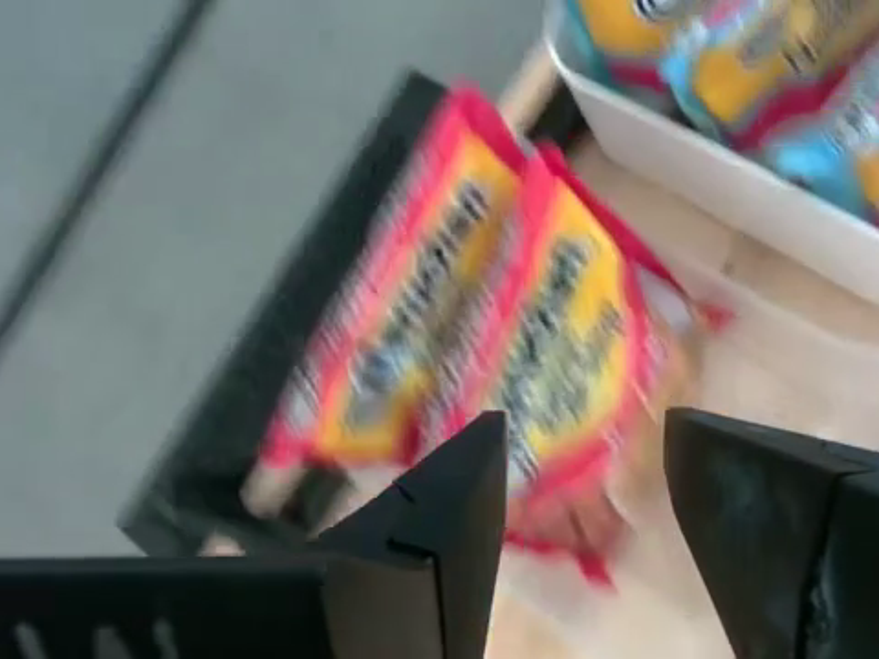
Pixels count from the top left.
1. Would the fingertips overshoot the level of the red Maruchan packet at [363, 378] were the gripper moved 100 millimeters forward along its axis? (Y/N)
Y
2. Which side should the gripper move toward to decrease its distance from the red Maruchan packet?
left
